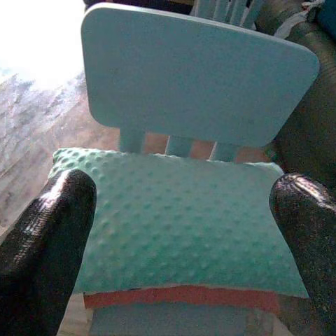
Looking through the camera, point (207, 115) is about 51 centimetres away.
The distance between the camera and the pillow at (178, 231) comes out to 41 centimetres.
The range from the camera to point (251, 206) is 46 centimetres.
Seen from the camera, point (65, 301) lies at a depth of 8 centimetres.
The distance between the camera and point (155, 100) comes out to 48 centimetres.
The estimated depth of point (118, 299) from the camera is 44 centimetres.
